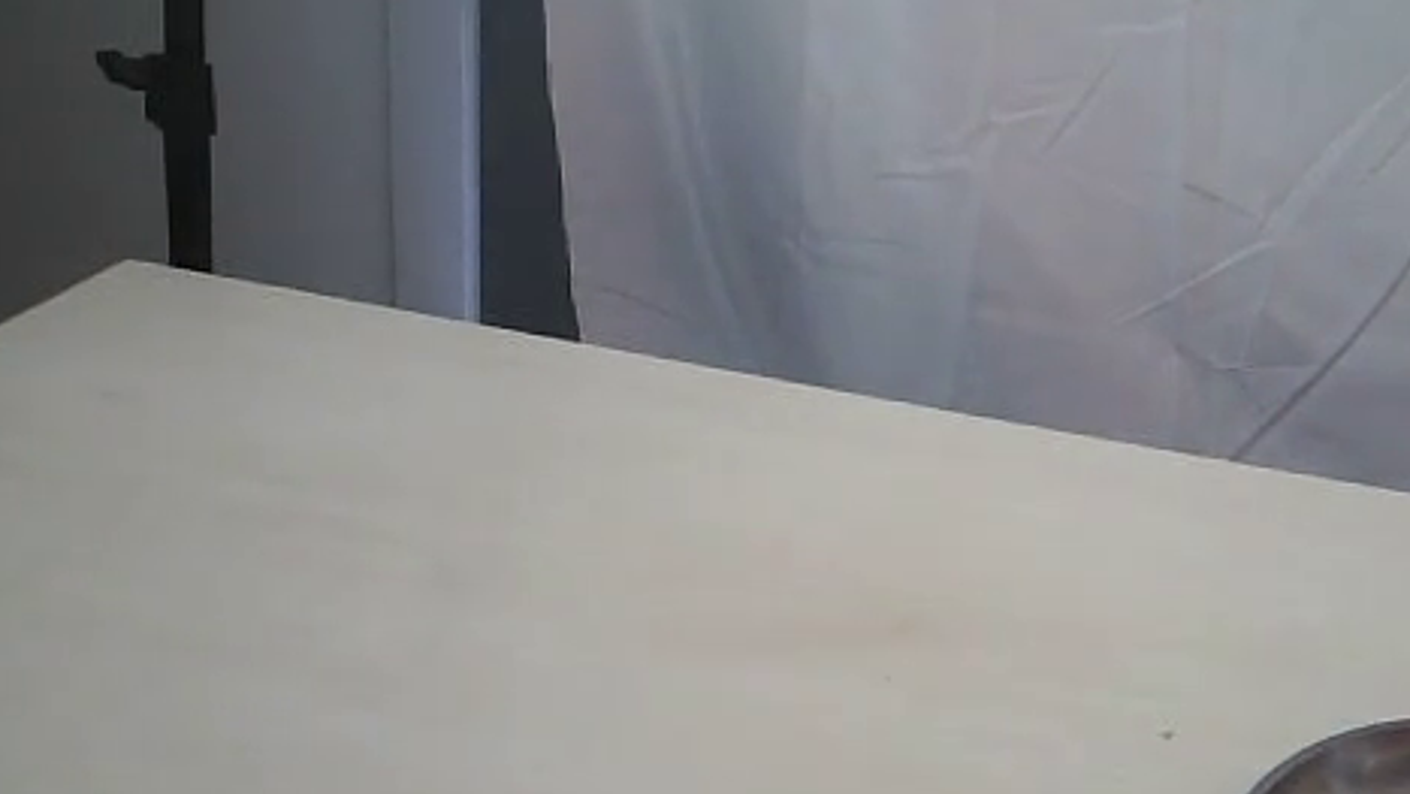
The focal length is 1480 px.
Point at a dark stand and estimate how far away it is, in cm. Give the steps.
Location: (185, 76)
Opposite edges: (120, 86), (213, 81)
Apparent span = √((213 − 120)² + (86 − 81)²) = 93 px
Actual span ≈ 5.3 cm
Depth = focal length × actual span ÷ apparent span = 1480 × 5.3 ÷ 93 = 84.3 cm
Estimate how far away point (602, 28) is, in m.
0.815
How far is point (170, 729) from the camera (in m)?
0.432
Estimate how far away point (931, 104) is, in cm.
78.8
